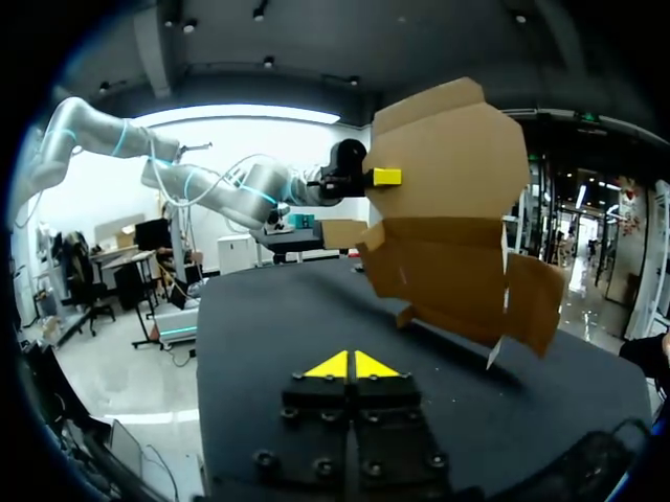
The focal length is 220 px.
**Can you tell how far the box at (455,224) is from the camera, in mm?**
Looks like 236 mm.

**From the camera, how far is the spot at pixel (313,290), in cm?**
Approximately 60.3 cm.

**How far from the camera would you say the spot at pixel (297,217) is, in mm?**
Approximately 2251 mm.

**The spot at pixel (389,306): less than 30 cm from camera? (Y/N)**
N

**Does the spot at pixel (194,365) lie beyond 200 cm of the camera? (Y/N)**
N

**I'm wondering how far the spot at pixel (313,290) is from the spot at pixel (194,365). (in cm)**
roughly 129.0 cm

